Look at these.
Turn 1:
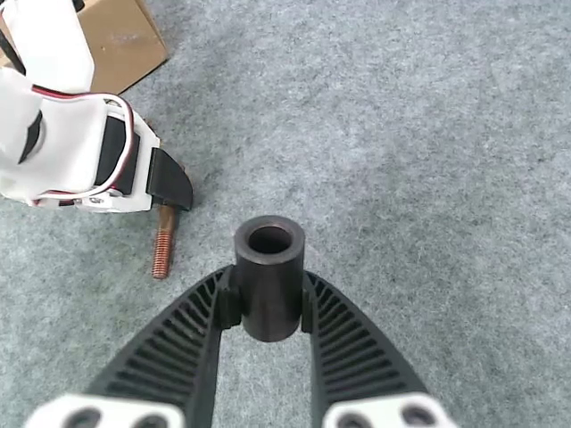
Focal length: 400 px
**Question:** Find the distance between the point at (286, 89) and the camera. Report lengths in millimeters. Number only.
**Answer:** 288

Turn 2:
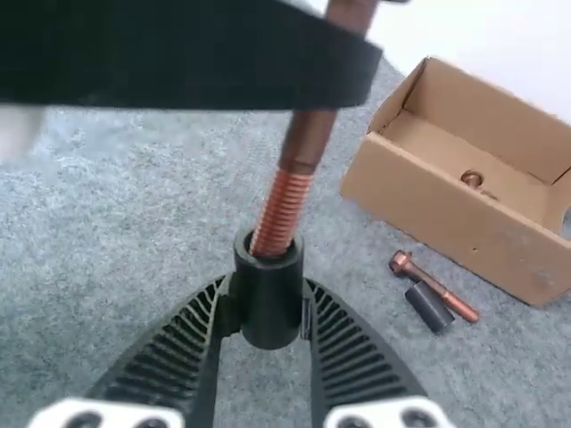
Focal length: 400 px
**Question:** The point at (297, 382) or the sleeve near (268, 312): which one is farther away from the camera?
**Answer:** point at (297, 382)

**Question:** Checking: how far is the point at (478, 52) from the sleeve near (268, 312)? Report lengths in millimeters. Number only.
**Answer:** 458

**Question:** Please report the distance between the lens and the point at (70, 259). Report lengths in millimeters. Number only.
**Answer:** 252

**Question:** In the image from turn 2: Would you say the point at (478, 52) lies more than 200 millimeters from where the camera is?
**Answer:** yes

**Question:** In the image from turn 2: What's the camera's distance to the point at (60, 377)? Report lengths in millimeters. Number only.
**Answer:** 211

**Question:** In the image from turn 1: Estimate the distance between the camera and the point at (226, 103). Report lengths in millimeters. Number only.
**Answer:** 293

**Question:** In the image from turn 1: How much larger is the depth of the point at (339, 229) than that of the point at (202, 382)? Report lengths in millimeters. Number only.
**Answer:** 156

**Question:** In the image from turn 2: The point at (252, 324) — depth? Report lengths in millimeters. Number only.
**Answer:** 114

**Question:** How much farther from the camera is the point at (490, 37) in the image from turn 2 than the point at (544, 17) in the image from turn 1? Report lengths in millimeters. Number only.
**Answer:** 167

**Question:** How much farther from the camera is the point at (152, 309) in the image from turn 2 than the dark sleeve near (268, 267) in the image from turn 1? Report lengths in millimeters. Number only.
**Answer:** 150

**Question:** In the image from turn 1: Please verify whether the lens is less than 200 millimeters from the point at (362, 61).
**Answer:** no

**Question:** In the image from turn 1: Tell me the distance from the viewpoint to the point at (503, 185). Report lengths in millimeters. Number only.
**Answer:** 234

